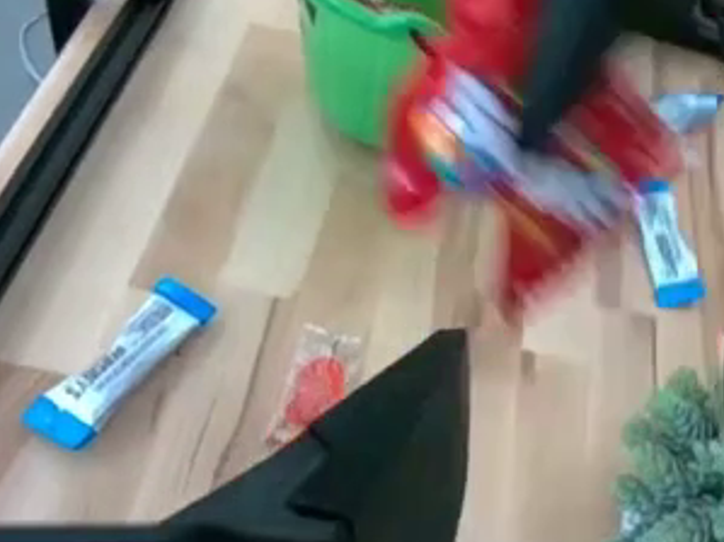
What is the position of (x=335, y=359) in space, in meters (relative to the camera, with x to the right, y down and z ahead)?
(-0.012, 0.047, 0.441)

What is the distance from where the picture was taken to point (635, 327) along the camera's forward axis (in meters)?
0.477

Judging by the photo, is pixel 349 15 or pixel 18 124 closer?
pixel 349 15

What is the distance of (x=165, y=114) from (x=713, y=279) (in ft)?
1.219

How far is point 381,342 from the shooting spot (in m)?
0.452

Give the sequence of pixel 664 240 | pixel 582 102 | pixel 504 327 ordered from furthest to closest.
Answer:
1. pixel 664 240
2. pixel 504 327
3. pixel 582 102

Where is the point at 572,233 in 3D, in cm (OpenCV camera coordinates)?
(4.2, -0.7, 15.2)

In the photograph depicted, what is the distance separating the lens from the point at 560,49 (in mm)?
137

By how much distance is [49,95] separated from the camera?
0.499 meters

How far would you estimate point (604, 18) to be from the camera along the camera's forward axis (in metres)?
0.138

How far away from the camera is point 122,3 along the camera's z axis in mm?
539

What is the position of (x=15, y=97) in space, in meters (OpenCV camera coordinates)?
(-0.617, -0.320, 1.572)

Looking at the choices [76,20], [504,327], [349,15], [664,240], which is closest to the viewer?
[349,15]

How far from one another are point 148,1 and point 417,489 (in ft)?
1.729

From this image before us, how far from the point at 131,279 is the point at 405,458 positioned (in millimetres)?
402

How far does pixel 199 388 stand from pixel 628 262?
274 mm

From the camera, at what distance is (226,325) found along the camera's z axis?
0.446m

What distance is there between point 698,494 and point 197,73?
39.8cm

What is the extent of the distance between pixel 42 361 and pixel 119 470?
0.226 feet

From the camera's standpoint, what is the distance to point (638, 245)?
510 millimetres

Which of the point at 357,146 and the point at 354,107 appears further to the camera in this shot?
the point at 357,146

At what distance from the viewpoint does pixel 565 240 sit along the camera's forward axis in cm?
15.2

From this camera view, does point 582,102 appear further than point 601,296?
No
